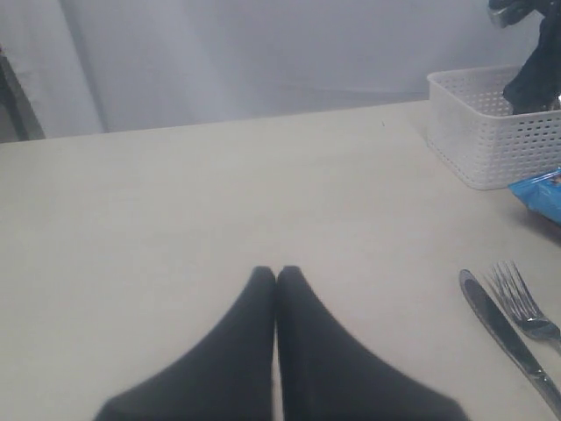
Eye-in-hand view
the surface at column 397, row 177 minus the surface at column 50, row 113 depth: -0.254 m
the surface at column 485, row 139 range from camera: 0.440 m
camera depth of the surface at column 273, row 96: 0.831 m
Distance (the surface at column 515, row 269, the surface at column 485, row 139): 0.139 m
